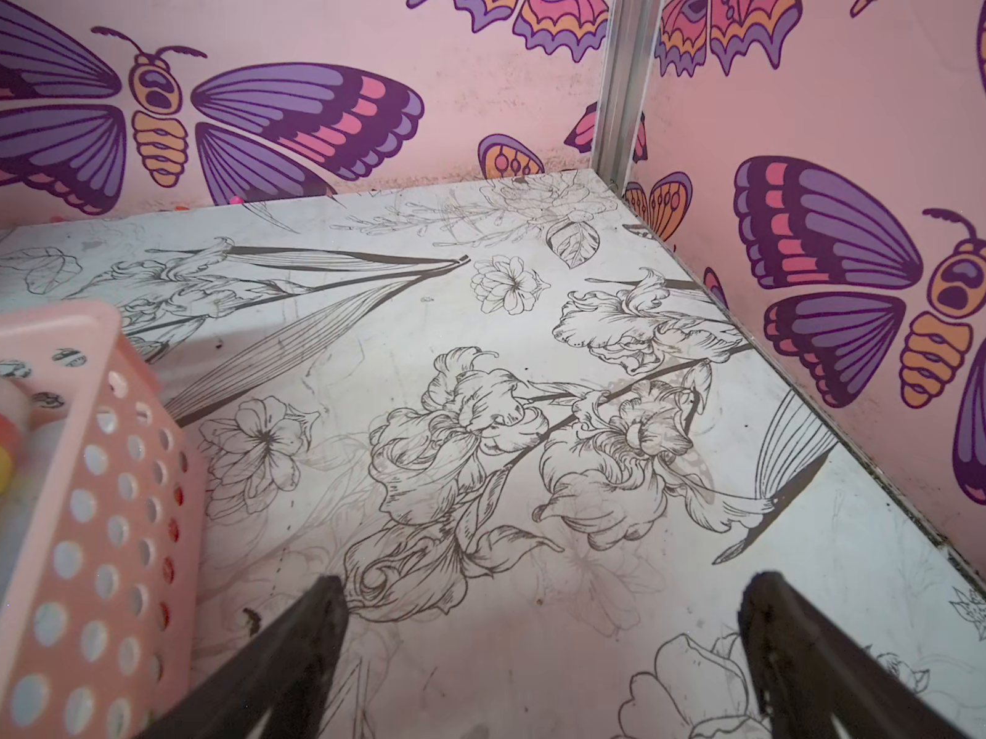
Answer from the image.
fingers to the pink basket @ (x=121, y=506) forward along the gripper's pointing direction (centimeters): 3
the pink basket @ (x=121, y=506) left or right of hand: left
